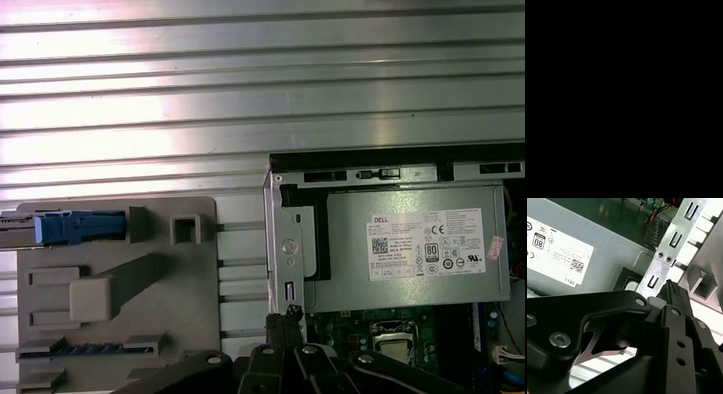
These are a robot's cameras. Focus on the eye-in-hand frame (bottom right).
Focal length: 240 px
How much distance separates the camera from the surface at (627, 393)? Reply in plain English.

Looks like 0.070 metres.

At what distance from the camera does the surface at (652, 271) appear? Reply in plain English.

Its depth is about 0.185 metres.

Report the depth value at the surface at (623, 337). Reply in plain English.

The surface at (623, 337) sits about 0.110 metres away.

Work out how far the surface at (572, 274) is from the camera's viewpoint. Reply in plain English.

It's roughly 0.212 metres from the lens.

Report the point-to-point distance between the surface at (655, 273) and the surface at (623, 337). Reply in plain English.

I'd say 0.087 metres.

which of the surface at (655, 273) and the surface at (714, 356) does the camera see from farther away
Reply in plain English.

The surface at (655, 273) is further away.

Camera distance of the surface at (603, 305)? Reply in plain English.

About 0.101 metres.

